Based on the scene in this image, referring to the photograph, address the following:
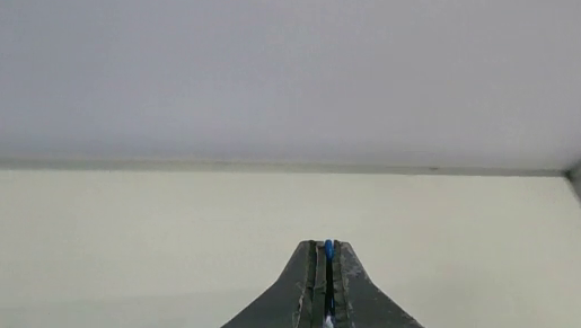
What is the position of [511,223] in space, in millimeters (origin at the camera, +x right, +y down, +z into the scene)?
(404, 109, 857)

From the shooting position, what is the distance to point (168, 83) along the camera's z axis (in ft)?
2.020

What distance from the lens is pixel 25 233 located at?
0.614 m

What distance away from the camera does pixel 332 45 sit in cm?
61.6

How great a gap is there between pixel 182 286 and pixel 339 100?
0.328 meters

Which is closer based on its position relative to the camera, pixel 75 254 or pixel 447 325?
pixel 75 254

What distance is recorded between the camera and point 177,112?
0.657 m

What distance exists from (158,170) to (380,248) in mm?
348

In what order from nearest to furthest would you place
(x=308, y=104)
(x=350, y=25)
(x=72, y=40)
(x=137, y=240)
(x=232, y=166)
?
(x=72, y=40)
(x=350, y=25)
(x=137, y=240)
(x=308, y=104)
(x=232, y=166)

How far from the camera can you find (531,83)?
0.750 metres

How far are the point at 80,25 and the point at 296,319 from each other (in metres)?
0.521

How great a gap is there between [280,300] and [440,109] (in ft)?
2.350

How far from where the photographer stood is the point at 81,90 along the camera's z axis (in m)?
0.600

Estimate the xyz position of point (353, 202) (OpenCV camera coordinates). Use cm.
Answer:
(10.3, 6.2, 78.2)

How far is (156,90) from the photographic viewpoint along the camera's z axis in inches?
24.46

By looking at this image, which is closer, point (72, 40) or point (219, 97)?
point (72, 40)

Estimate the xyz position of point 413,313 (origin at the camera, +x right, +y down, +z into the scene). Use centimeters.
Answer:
(17.8, 21.7, 68.5)

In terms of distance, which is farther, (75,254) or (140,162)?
(140,162)

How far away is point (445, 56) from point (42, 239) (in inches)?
22.39

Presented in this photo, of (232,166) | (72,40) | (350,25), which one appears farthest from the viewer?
(232,166)

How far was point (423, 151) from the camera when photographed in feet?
2.780

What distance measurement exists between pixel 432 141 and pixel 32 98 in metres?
0.588

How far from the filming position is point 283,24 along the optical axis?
0.575 metres
